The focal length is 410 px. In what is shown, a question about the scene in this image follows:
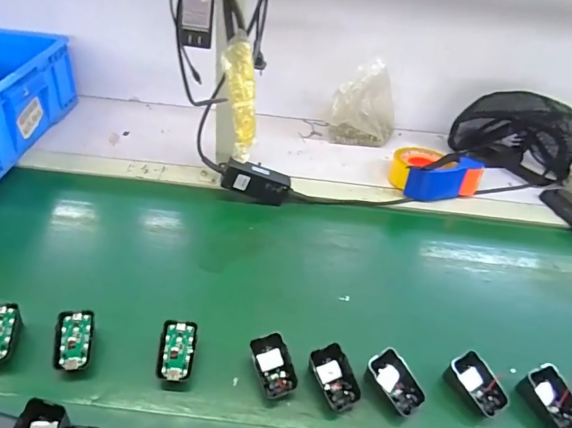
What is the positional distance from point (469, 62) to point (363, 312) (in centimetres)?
63.6

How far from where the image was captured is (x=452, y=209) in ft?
2.623

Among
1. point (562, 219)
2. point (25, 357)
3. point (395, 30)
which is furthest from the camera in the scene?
point (395, 30)

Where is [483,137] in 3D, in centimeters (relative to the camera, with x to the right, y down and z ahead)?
(46.2, -18.1, 99.9)

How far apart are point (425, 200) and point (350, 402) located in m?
0.431

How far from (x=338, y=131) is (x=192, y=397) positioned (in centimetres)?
67.5

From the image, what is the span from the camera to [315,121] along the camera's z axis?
97.0cm

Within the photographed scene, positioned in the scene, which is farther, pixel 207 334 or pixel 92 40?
pixel 92 40

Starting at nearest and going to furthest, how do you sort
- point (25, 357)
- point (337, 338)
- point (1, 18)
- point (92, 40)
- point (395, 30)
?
point (337, 338) → point (25, 357) → point (395, 30) → point (1, 18) → point (92, 40)

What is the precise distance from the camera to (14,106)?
2.259 feet

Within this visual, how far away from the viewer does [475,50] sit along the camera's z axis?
2.956 ft

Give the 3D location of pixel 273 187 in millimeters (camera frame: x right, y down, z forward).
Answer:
(-23, -45, 704)

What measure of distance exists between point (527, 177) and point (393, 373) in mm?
610

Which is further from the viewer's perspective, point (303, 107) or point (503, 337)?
point (303, 107)

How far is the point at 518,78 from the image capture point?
3.033 feet

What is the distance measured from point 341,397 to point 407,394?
0.260 feet

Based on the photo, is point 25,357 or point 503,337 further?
point 25,357

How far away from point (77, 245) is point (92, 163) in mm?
167

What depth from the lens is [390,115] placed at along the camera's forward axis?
0.897 meters

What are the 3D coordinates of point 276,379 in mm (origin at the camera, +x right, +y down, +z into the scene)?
(-12, 196, 482)

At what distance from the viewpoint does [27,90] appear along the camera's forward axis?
0.709 meters

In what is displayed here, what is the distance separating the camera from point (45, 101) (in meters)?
0.783

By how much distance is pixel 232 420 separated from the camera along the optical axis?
455 millimetres
